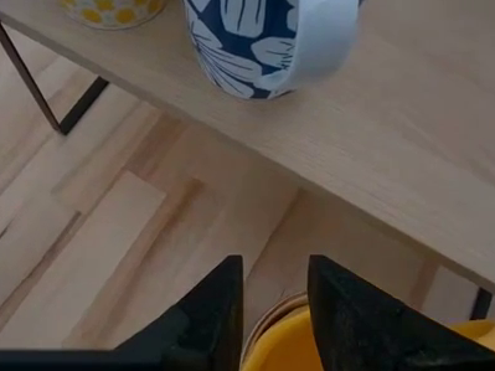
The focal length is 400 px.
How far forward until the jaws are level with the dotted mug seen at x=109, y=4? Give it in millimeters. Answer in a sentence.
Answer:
The along-axis distance from the fingertips to the dotted mug seen at x=109, y=4 works out to 130 mm.
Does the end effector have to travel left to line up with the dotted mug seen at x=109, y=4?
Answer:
yes
